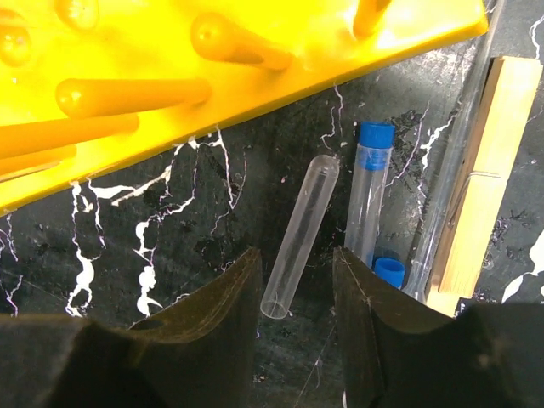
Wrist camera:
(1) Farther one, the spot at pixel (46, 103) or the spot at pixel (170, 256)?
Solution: the spot at pixel (170, 256)
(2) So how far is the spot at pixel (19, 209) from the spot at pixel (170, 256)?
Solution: 79 millimetres
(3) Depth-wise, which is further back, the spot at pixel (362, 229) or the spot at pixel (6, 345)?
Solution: the spot at pixel (362, 229)
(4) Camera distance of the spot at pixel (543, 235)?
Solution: 141 millimetres
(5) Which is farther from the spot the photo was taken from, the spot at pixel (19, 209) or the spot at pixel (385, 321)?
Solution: the spot at pixel (19, 209)
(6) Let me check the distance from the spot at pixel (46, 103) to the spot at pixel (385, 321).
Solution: 155 millimetres
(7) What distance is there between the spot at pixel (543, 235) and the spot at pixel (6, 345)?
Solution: 171 millimetres
